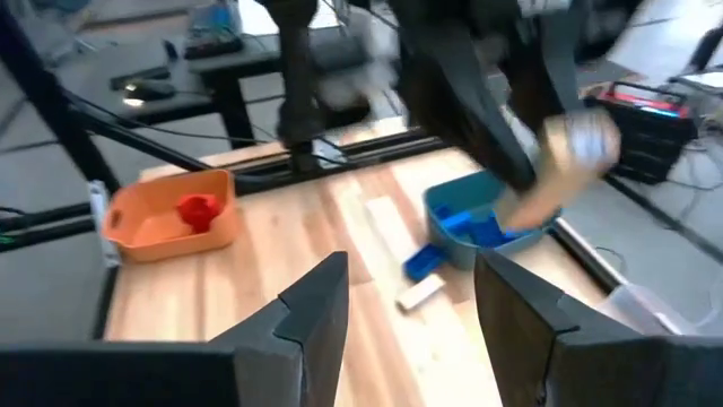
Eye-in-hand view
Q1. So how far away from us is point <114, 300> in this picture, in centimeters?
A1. Close to 59 cm.

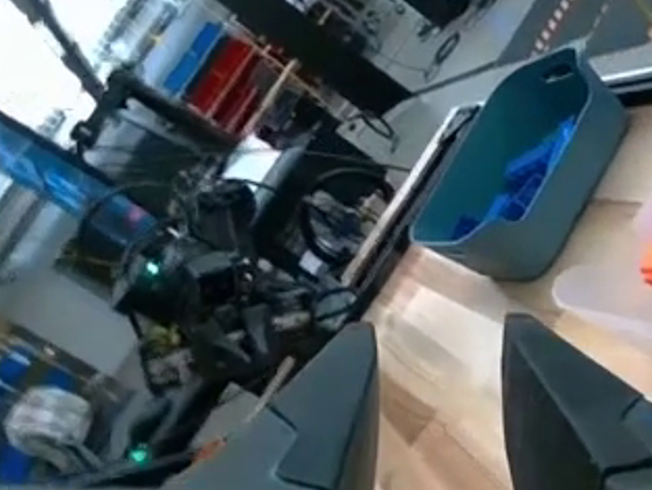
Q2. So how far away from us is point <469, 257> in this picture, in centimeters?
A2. Close to 57 cm.

